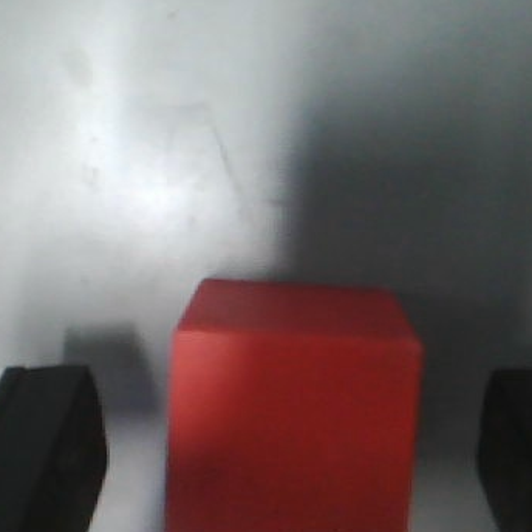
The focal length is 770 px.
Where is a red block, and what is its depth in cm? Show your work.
Position in the image: (294, 398)
Edge pixels: (169, 419), (415, 433)
Apparent span = √((415 − 169)² + (433 − 419)²) = 246 px
Real span ≈ 3.5 cm
Distance from the camera = focal length × real span ÷ apparent span = 770 × 3.5 ÷ 246 = 11.0 cm
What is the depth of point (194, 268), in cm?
13.9
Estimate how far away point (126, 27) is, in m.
0.133
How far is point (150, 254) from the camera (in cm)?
13.9
